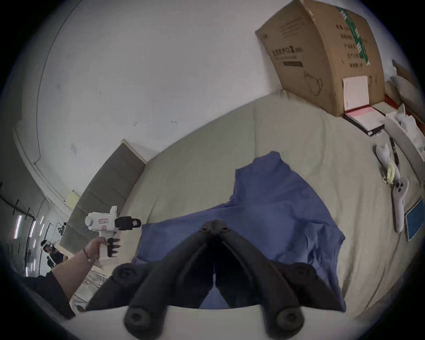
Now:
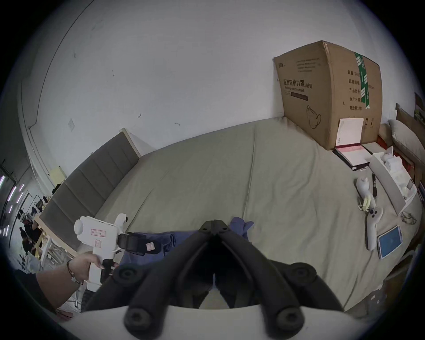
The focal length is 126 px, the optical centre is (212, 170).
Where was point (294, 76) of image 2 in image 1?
[282, 44]
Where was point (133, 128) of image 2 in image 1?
[132, 137]
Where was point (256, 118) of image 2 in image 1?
[254, 98]
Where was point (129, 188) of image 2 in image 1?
[139, 197]
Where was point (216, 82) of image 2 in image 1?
[202, 69]
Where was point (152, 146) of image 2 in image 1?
[155, 149]
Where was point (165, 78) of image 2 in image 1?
[150, 80]
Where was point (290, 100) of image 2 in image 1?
[285, 71]
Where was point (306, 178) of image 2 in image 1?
[320, 152]
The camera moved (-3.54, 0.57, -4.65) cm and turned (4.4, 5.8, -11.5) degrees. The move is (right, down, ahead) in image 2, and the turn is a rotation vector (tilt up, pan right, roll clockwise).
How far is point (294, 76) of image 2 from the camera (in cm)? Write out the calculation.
Same point in image 1: (282, 44)
Lens distortion: too large to triangulate
Depth by eye ≈ 50.3 cm
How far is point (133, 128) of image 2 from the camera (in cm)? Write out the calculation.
Same point in image 1: (132, 137)
Lens distortion: too large to triangulate
Depth by eye ≈ 109.9 cm
